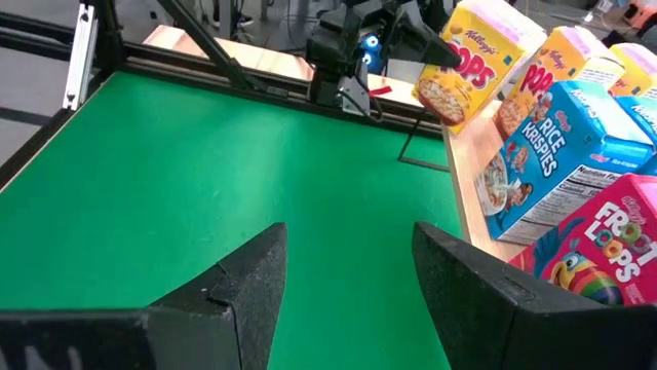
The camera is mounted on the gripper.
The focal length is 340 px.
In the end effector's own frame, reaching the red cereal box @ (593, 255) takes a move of 148 mm to the right, 52 mm down and 73 mm forward.
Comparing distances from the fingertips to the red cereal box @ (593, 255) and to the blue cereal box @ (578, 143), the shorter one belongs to the red cereal box.
